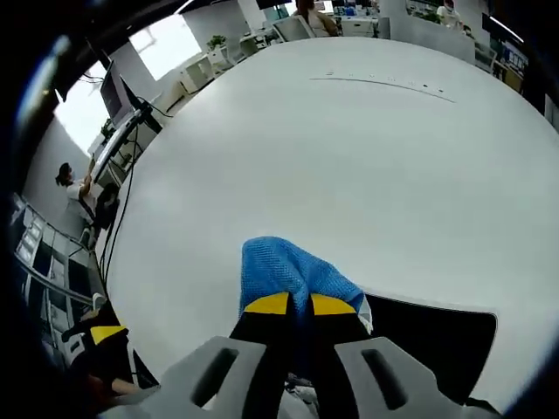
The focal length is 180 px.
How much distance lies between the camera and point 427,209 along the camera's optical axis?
0.14 m

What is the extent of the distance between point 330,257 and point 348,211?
4.6 centimetres

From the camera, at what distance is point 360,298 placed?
105 mm

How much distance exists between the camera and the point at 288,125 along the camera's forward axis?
0.25 meters

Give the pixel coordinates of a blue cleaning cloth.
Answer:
[279, 271]

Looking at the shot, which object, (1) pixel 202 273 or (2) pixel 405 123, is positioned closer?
(1) pixel 202 273

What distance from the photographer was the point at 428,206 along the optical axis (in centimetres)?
14.0

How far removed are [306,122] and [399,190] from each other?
16.1cm

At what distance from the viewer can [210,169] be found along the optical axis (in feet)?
0.82

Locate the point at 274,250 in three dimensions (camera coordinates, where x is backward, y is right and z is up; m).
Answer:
(-0.121, -0.009, -0.026)

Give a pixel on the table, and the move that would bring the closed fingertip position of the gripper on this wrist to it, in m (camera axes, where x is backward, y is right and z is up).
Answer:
[349,157], offset (-0.064, 0.057, 0.116)

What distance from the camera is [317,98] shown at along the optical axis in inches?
10.67

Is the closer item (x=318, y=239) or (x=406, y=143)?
(x=318, y=239)

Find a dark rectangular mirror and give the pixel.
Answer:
(437, 336)

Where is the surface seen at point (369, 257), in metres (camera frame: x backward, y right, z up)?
(-0.137, 0.066, -0.037)

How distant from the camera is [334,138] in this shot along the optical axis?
8.32 inches

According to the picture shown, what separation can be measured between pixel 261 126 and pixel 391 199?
21.8cm

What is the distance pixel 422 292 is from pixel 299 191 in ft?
0.50

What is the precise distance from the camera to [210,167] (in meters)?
0.25

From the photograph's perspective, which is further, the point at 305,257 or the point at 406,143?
the point at 406,143
